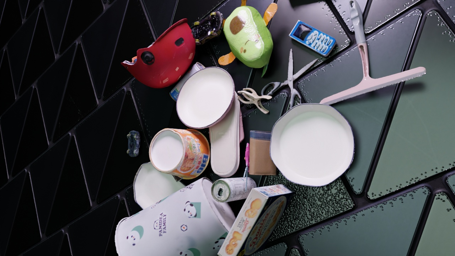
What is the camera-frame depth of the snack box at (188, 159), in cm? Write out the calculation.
Edges: (190, 128), (190, 179)
Actual size parallel to the image plane: about 15.6 cm
Apparent size = 179 - 128 = 51 px
Focal length: about 330 px
Distance from the camera = focal length * actual size / apparent size = 330 * 15.6 / 51 = 100.9 cm
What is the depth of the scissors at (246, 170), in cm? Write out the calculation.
Edges: (247, 142), (245, 190)
Actual size parallel to the image plane: about 12.5 cm
Apparent size = sqrt((247 - 245)^2 + (190 - 142)^2) = 48 px
Distance from the camera = focal length * actual size / apparent size = 330 * 12.5 / 48 = 85.9 cm
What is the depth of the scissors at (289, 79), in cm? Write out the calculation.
Edges: (313, 60), (290, 107)
Actual size parallel to the image plane: about 14.0 cm
Apparent size = sqrt((313 - 290)^2 + (107 - 60)^2) = 52 px
Distance from the camera = focal length * actual size / apparent size = 330 * 14.0 / 52 = 88.8 cm
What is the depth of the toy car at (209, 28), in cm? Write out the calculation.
Edges: (192, 35), (224, 19)
Actual size parallel to the image plane: about 10.7 cm
Apparent size = sqrt((224 - 192)^2 + (35 - 19)^2) = 36 px
Distance from the camera = focal length * actual size / apparent size = 330 * 10.7 / 36 = 98.1 cm
